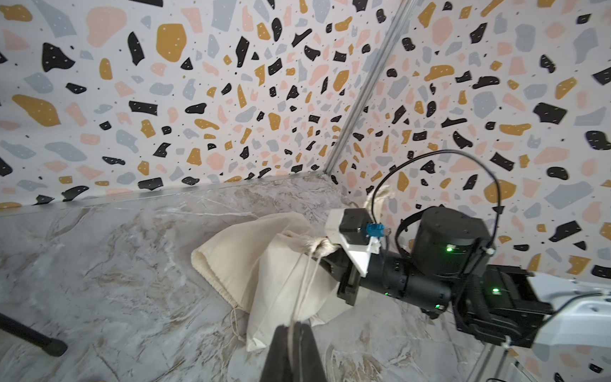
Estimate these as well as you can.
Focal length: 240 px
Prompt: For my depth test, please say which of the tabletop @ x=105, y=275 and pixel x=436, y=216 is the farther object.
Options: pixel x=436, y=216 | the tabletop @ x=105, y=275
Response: the tabletop @ x=105, y=275

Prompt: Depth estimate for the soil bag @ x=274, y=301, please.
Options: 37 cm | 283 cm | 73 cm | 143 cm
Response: 37 cm

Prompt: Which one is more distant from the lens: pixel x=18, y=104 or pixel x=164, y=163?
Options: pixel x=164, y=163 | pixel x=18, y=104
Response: pixel x=164, y=163

